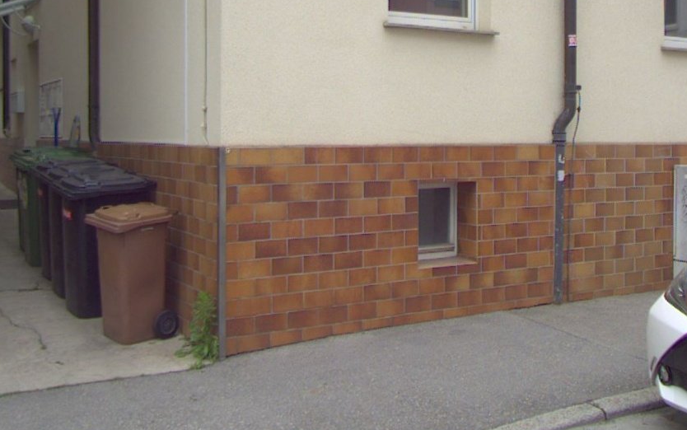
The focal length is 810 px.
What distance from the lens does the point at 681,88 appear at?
7772 mm

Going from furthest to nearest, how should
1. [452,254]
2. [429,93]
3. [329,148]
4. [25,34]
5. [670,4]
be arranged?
[25,34]
[670,4]
[452,254]
[429,93]
[329,148]

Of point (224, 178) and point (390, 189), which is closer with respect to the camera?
point (224, 178)

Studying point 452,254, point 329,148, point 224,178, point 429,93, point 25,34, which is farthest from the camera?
point 25,34

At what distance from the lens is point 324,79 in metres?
5.79

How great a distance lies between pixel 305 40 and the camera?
5.66 metres

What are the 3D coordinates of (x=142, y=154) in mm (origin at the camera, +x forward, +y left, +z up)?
(6664, 1665, 484)

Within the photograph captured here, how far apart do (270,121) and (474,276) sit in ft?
6.77

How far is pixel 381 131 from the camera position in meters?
6.07

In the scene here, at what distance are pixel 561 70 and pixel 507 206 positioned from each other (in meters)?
1.24

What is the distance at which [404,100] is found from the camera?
6.16 m

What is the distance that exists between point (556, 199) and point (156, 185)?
10.9ft

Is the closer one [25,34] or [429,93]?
[429,93]

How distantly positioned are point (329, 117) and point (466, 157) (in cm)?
127

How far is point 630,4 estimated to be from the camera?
736 centimetres

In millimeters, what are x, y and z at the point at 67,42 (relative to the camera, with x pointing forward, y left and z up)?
(9248, 3210, 1923)

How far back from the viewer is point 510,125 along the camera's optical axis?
6.71 metres

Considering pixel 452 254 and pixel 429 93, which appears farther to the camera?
pixel 452 254

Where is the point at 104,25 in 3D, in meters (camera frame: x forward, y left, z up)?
(7.78, 2.34, 1.77)

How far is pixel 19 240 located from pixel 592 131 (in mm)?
5917

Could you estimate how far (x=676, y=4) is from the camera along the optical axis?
9.09 meters

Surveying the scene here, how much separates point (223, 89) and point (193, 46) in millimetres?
462

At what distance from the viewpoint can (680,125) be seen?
25.6 ft
